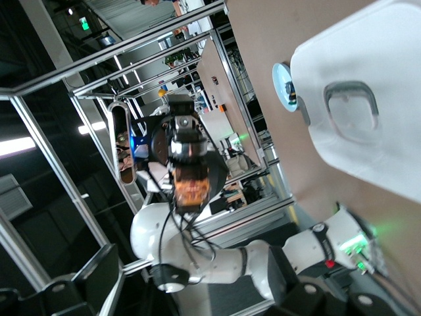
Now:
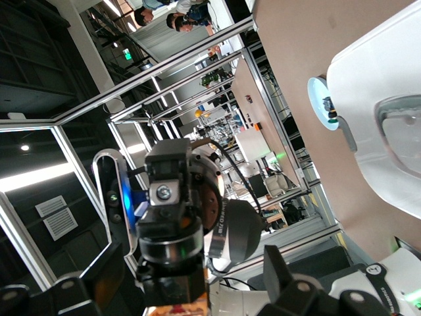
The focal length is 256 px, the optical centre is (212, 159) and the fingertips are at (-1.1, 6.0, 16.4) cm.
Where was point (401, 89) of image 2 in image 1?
[343, 76]
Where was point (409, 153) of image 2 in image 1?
[344, 124]
